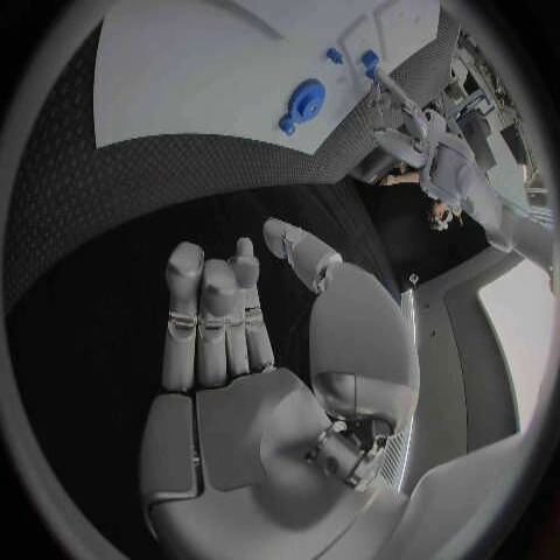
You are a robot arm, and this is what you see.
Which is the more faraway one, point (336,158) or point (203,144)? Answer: Point (336,158) is the farther one.
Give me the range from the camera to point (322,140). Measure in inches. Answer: Depth: 11.9 inches.
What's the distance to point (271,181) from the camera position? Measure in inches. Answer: I'd say 13.8 inches.
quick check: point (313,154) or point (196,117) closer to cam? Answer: That would be point (196,117).
